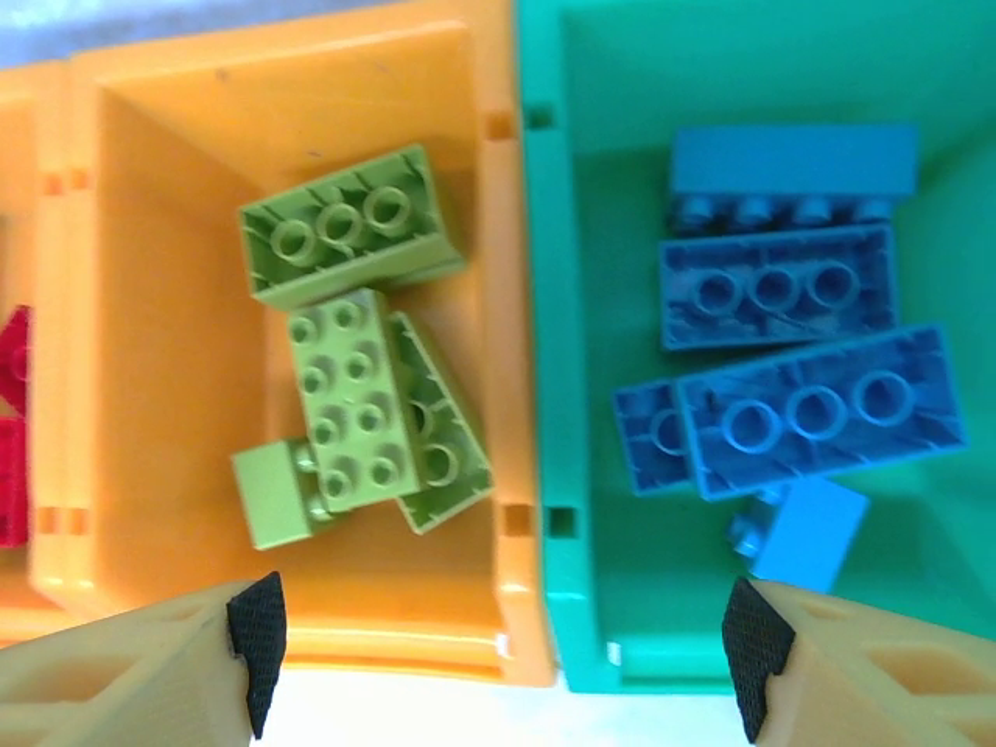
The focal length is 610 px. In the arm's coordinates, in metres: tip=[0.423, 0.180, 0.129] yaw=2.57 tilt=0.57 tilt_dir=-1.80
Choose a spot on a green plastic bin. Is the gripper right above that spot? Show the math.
Green plastic bin: at (623, 568)
Spot straight below the gripper: (539, 559)
Offset right in the picture ≈ 0.017 m
Offset up in the picture ≈ -0.017 m
Picture right, in the arm's axes = (cos(yaw), sin(yaw)) = (cos(2.57), sin(2.57)) = (-0.841, 0.541)
Picture up, in the arm's axes = (-sin(yaw), cos(yaw)) = (-0.541, -0.841)
Move = offset right * picture right + offset up * picture up = 0.017 * (-0.841, 0.541) + (-0.017) * (-0.541, -0.841) = (-0.005, 0.023) m
Target = tip + move = (0.423, 0.180) + (-0.005, 0.023) = (0.418, 0.203) m
Length of the move = sqrt((-0.005)^2 + 0.023^2) = 0.024 m
Lined up (within 0.02 m)? 0.024 >= 0.02, so no
